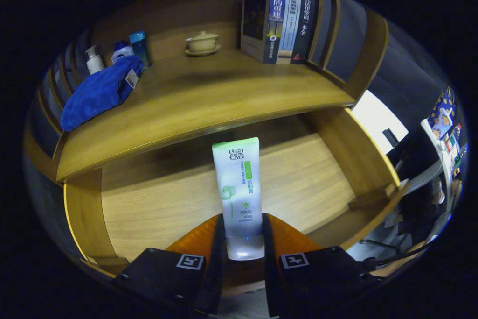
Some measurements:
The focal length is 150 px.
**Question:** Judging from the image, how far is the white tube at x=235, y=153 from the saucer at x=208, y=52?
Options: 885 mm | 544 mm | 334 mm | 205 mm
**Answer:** 334 mm

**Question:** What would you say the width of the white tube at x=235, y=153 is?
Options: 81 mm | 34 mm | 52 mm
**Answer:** 34 mm

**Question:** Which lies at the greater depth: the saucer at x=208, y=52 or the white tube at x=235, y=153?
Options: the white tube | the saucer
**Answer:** the saucer

